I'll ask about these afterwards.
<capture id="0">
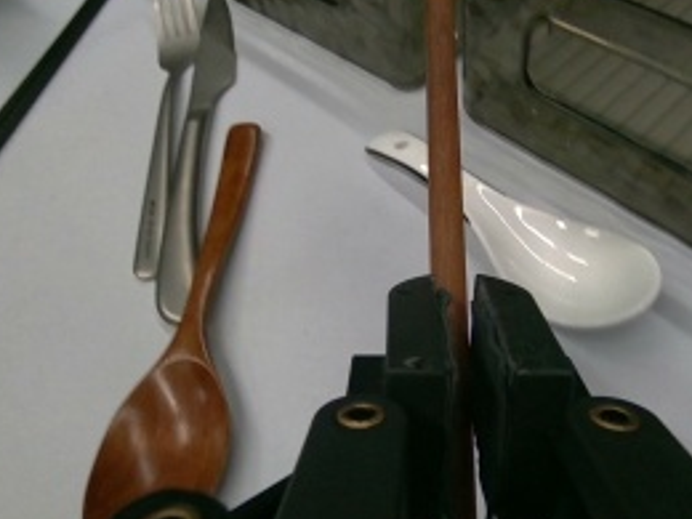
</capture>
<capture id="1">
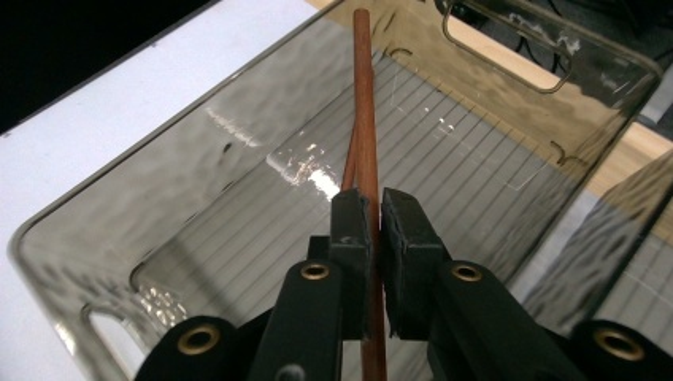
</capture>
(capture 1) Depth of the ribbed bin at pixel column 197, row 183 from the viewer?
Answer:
202 millimeters
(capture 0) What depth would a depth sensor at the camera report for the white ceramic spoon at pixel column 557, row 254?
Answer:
192 millimeters
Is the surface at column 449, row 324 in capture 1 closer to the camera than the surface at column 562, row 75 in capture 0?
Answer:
Yes
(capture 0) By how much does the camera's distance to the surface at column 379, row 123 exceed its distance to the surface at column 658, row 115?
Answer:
88 millimeters
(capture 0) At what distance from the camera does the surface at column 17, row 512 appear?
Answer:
190 millimeters
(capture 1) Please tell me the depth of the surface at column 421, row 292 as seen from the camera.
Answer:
73 millimeters
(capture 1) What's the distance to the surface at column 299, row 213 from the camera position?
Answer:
216 millimeters
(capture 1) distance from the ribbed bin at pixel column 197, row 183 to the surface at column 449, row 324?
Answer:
176 millimeters
